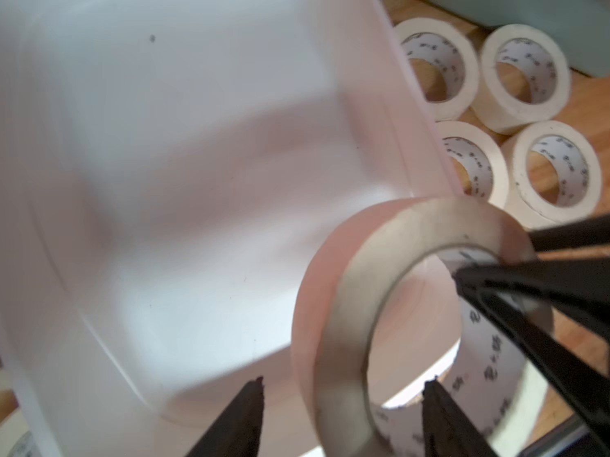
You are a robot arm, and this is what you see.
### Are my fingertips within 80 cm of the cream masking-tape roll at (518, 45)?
yep

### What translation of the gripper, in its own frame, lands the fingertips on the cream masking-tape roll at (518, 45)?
right by 21.7 cm, then up by 13.2 cm, then forward by 32.9 cm

